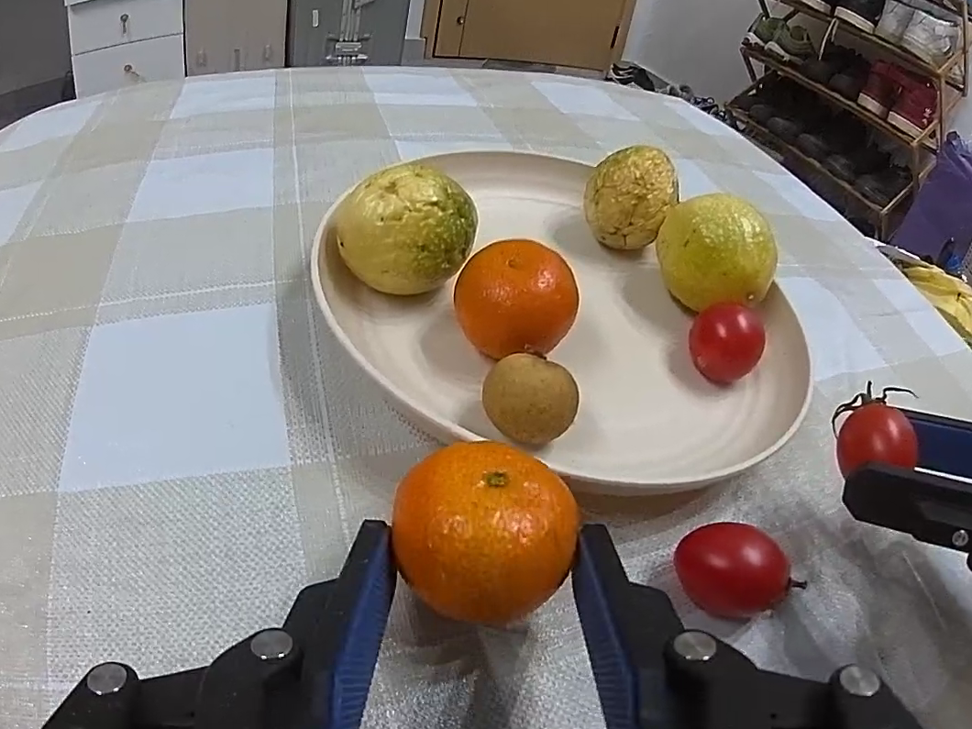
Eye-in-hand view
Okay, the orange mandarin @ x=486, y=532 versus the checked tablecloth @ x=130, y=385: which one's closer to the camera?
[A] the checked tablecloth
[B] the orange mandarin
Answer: B
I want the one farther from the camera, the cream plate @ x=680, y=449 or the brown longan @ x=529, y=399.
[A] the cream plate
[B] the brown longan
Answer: A
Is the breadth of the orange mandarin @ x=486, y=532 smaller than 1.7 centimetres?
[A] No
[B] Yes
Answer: A
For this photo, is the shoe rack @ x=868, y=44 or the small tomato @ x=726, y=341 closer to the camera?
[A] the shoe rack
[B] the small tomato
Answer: B
